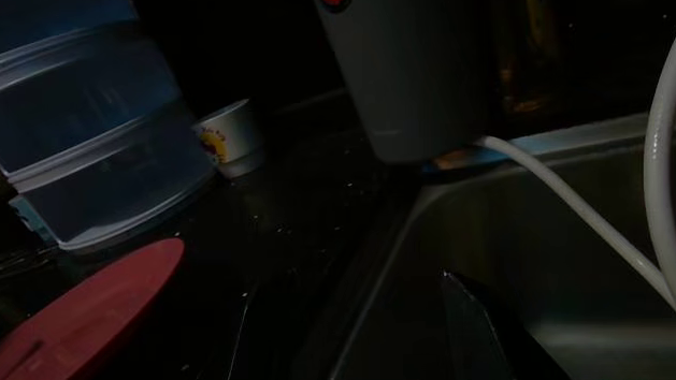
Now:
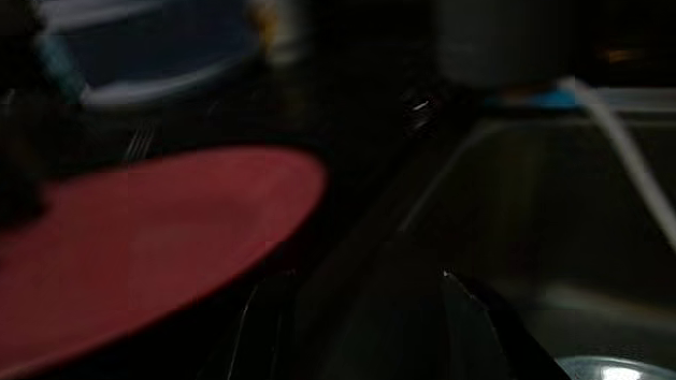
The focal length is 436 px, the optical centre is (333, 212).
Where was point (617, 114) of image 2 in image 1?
[537, 158]
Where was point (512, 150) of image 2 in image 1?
[458, 210]
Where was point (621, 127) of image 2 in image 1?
[546, 168]
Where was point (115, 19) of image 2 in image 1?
[78, 172]
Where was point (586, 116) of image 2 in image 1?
[518, 164]
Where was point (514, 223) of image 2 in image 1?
[481, 277]
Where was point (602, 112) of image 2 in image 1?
[526, 159]
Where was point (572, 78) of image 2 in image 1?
[490, 137]
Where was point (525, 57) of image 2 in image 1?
[443, 127]
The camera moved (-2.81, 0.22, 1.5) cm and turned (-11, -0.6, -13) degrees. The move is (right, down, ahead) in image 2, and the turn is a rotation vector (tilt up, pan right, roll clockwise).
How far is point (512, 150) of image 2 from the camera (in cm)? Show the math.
Same point in image 1: (458, 210)
Lens distortion: small
Corrected for the turn = (458, 210) rotated by (11, 0.6, 13) degrees = (471, 155)
Disparity in x = 471 − 512 = -41 px
Pixels from centre = 471 − 333 = 138 px
Depth = (focal length × move right − pixels from centre × move ahead) / disparity = (436 × (-2.81) − 138 × 1.5) / (-41) = (-1225.16 − 207) / (-41) = -1432.16 / (-41) = 34.9 cm
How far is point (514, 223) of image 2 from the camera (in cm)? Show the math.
Same point in image 1: (481, 277)
Lens distortion: small
Corrected for the turn = (481, 277) rotated by (11, 0.6, 13) degrees = (475, 225)
Disparity in x = 475 − 514 = -39 px
Pixels from centre = 475 − 333 = 142 px
Depth = (focal length × move right − pixels from centre × move ahead) / disparity = (436 × (-2.81) − 142 × 1.5) / (-39) = (-1225.16 − 213) / (-39) = -1438.16 / (-39) = 36.9 cm
